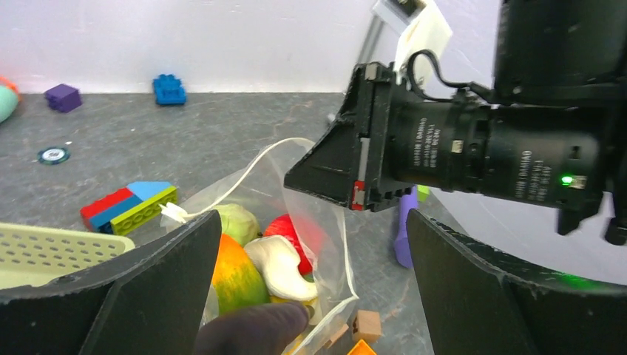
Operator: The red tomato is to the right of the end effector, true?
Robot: No.
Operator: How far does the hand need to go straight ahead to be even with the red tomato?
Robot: About 11.1 cm.
